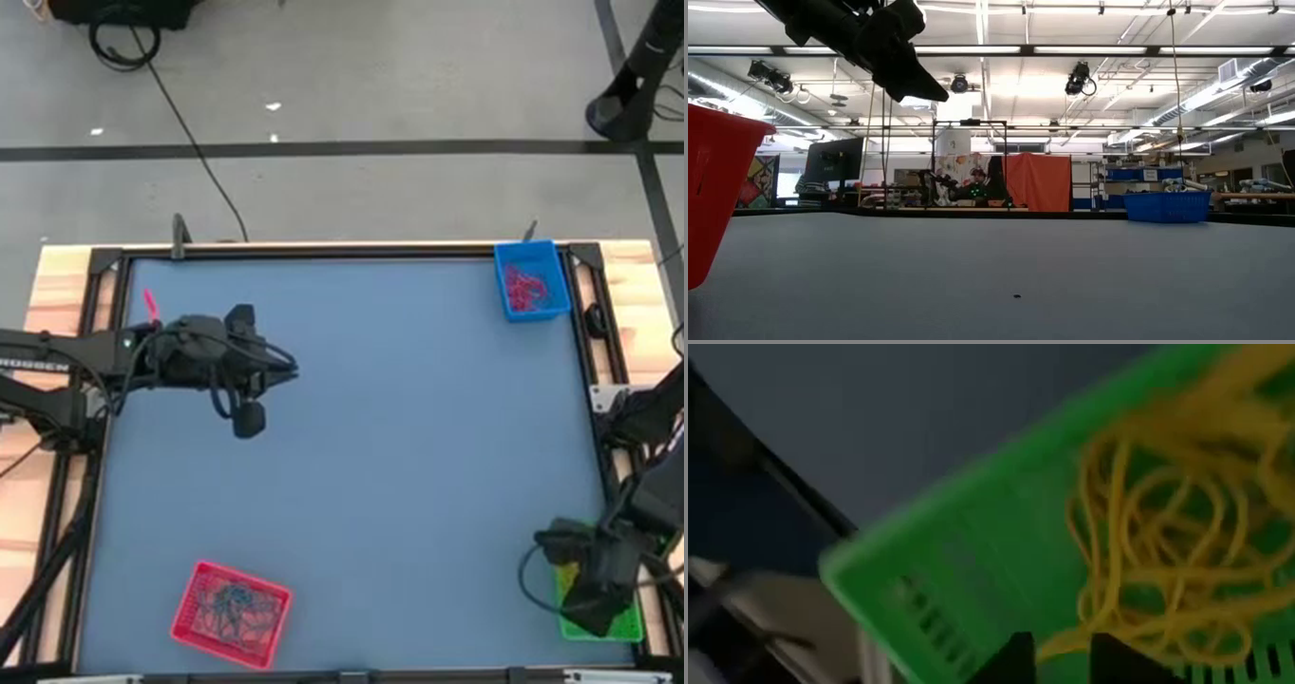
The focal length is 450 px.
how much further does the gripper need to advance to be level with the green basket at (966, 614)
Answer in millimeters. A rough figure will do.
48 mm

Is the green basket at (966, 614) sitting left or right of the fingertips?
left

